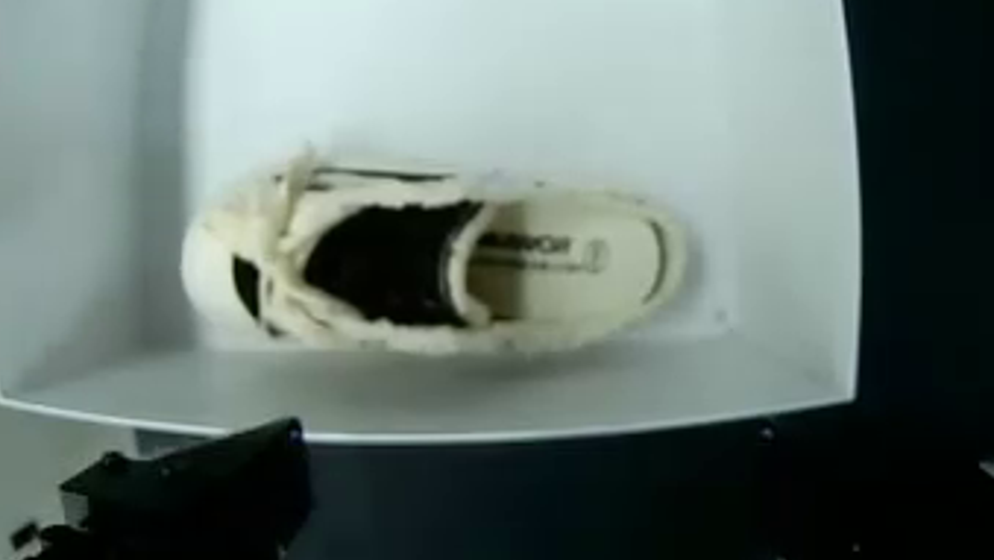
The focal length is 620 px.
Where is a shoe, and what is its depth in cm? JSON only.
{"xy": [329, 256], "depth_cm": 28.2}
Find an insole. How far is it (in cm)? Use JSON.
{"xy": [558, 259], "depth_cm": 31.3}
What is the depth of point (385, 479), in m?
0.344
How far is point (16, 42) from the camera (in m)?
0.219
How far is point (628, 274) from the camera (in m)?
0.306
